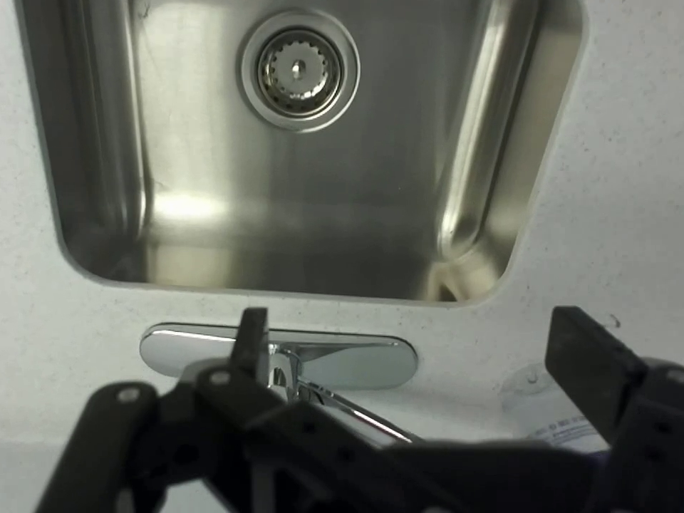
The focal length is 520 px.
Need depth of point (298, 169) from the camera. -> About 566 mm.
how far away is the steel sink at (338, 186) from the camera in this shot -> Looks like 578 mm.
